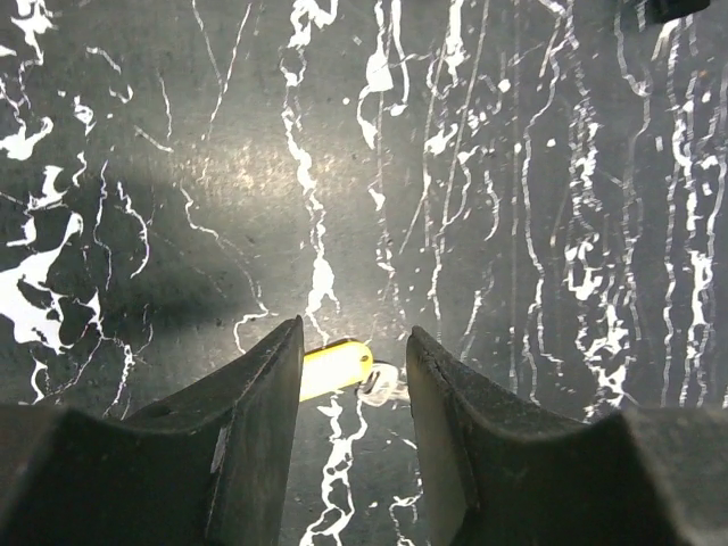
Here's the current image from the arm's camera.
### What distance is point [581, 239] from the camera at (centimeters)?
29.6 cm

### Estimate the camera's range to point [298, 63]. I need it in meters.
0.207 m

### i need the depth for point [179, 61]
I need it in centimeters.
18.7 cm

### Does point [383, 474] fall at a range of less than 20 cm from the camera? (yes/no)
No

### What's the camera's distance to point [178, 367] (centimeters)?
20.6 cm

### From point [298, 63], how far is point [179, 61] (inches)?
2.1 in

